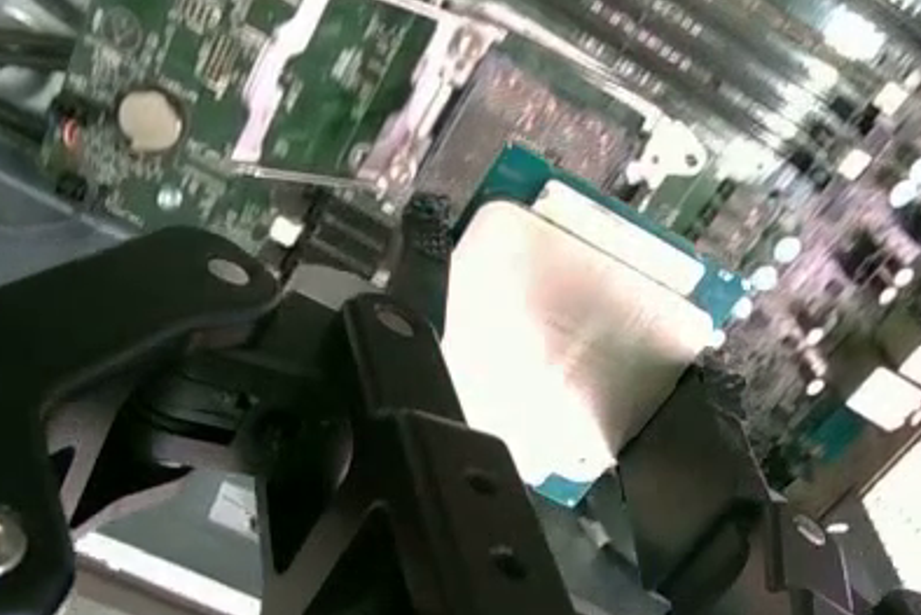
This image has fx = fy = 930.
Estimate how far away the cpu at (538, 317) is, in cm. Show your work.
Actual size ≈ 4.1 cm
Edge pixels: (452, 260), (662, 401)
Size in pixels = √((662 − 452)² + (401 − 260)²) = 253 px
Distance = focal length × actual size / size in pixels = 930 × 4.1 / 253 = 15.1 cm
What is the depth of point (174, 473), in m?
0.101
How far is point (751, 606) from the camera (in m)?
0.106
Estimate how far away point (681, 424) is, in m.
0.146
